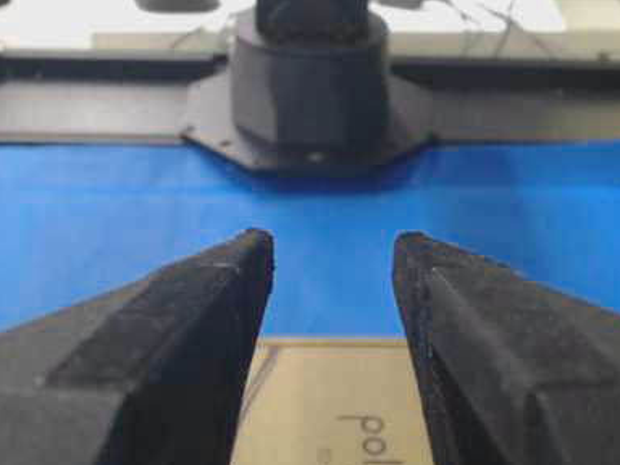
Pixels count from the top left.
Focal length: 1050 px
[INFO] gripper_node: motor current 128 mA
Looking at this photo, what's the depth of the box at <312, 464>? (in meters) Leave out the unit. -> 0.351
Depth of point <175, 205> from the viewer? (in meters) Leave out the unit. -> 0.501
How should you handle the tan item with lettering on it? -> Close your fingers on it slowly and gently, so that you don't crush or dent it.
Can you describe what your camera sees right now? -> Two dark gripper fingers reach in from the lower corners, with a flat tan item bearing dark lettering between them. Beyond it is a blue surface, and at the back a black cylindrical mount stands on a wide base plate in front of a dark rail.
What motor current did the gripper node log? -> The gripper node logged a motor current of 128 mA.
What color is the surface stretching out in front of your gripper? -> Bright blue.
